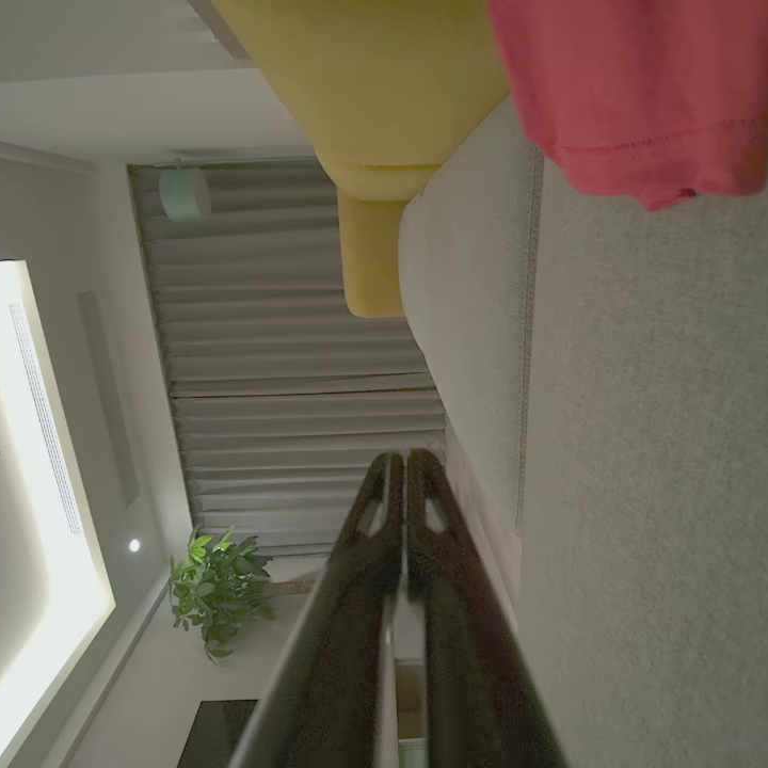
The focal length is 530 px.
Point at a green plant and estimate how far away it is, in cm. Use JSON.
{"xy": [216, 582], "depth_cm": 330.9}
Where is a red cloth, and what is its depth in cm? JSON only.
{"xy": [652, 81], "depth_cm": 15.9}
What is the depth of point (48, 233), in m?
2.90
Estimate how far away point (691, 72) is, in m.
0.14
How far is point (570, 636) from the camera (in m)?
0.31
